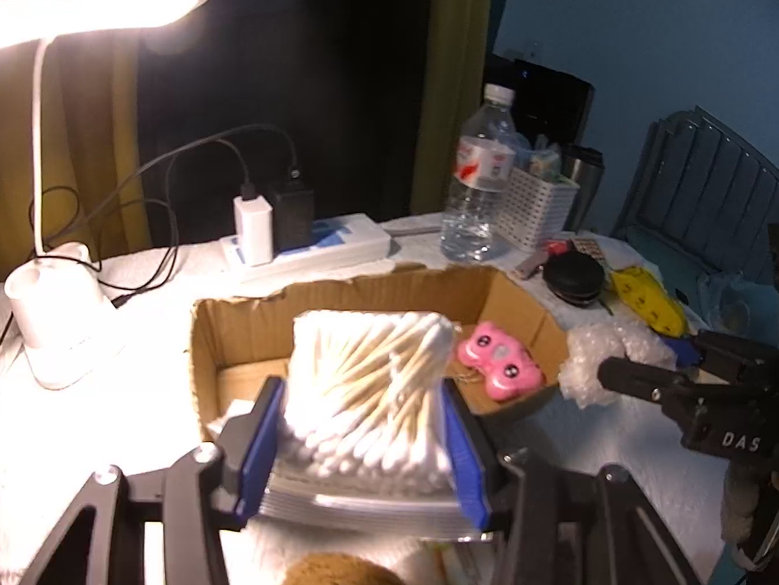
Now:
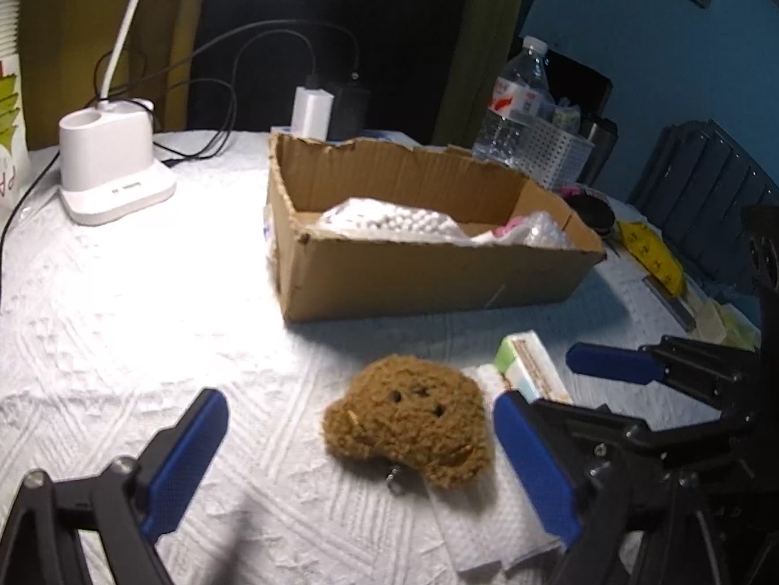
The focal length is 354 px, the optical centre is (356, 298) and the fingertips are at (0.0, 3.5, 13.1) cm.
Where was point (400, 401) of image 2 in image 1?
out of view
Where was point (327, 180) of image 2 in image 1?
[264, 331]
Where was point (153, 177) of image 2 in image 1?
[102, 330]
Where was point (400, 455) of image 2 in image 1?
out of view
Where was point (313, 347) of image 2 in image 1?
[257, 528]
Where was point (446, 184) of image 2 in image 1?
[401, 301]
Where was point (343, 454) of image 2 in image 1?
out of view
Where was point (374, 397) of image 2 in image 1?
out of view
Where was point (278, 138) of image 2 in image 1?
[200, 304]
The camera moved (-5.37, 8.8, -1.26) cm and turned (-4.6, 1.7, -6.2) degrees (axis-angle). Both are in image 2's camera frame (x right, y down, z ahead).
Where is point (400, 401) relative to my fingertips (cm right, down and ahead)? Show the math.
Same point in image 1: out of view, so can't triangulate
Depth ~ 14.3 cm
Right of the camera = (x - centre x) * depth / focal length = (400 - 356) * 14.3 / 354 = 1.8 cm
Down from the camera = (y - centre y) * depth / focal length = (401 - 298) * 14.3 / 354 = 4.2 cm
Offset = (right, down, depth) - fingertips = (1.8, 4.2, 14.3) - (0.0, 3.5, 13.1) = (1.8, 0.7, 1.2) cm
Between the fingers? maybe
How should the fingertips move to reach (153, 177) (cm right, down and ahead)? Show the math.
Same point in image 1: (102, 330)
Lens distortion: too large to triangulate
Depth ~ 26.2 cm
Right of the camera ~ -17.9 cm
Down from the camera ~ -10.7 cm
Offset = (right, down, depth) - fingertips = (-17.9, -10.7, 26.2) - (0.0, 3.5, 13.1) = (-17.9, -14.2, 13.1) cm
Between the fingers? no
